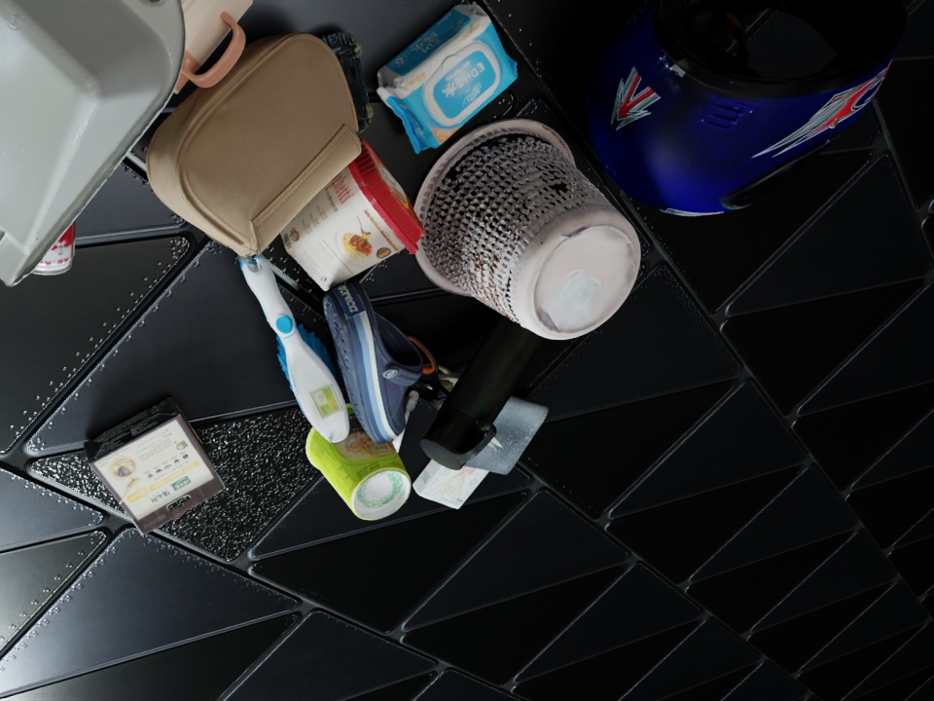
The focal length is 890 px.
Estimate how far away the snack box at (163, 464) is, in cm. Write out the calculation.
Edges: (124, 420), (180, 516)
Physical span across the view ≈ 12.9 cm
Apparent span = √((180 − 124)² + (516 − 420)²) = 111 px
Distance = focal length × physical span ÷ apparent span = 890 × 12.9 ÷ 111 = 103.4 cm
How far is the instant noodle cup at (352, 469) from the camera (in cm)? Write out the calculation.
Edges: (312, 428), (387, 517)
Physical span across the view ≈ 14.5 cm
Apparent span = √((387 − 312)² + (517 − 428)²) = 116 px
Distance = focal length × physical span ÷ apparent span = 890 × 14.5 ÷ 116 = 111.2 cm
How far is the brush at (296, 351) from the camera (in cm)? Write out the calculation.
Edges: (249, 257), (341, 440)
Physical span across the view ≈ 22.7 cm
Apparent span = √((341 − 249)² + (440 − 257)²) = 205 px
Distance = focal length × physical span ÷ apparent span = 890 × 22.7 ÷ 205 = 98.6 cm
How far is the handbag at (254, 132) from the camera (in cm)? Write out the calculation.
Edges: (332, 49), (172, 211)
Physical span across the view ≈ 21.1 cm
Apparent span = √((332 − 172)² + (211 − 49)²) = 228 px
Distance = focal length × physical span ÷ apparent span = 890 × 21.1 ÷ 228 = 82.4 cm
